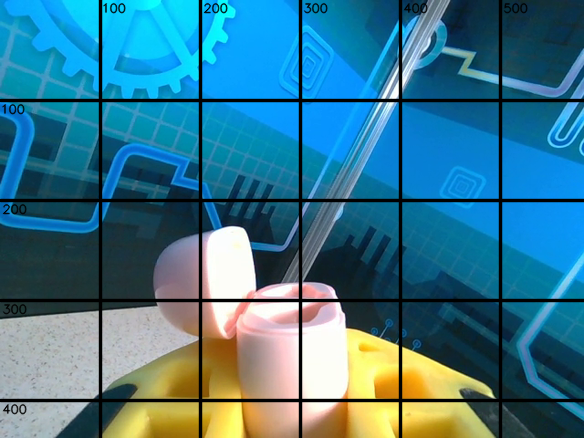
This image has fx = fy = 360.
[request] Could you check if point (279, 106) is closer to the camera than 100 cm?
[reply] yes
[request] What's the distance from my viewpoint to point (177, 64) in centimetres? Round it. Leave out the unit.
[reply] 51
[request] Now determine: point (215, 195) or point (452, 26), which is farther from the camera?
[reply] point (452, 26)
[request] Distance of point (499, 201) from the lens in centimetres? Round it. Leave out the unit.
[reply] 71
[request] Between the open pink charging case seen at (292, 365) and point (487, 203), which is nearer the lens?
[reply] open pink charging case seen at (292, 365)
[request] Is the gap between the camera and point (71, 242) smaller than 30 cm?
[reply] no
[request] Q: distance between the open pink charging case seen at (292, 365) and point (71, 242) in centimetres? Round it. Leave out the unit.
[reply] 56
